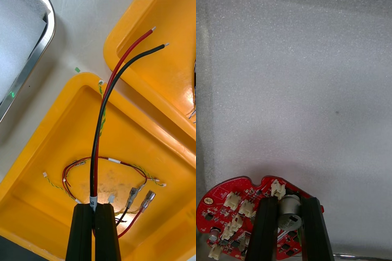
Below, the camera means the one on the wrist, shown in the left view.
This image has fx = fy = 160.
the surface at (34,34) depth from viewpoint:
22.5 cm
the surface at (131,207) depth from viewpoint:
32.6 cm
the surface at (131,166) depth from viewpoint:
29.5 cm
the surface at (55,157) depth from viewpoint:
29.3 cm
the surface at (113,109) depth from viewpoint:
26.4 cm
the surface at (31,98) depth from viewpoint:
26.3 cm
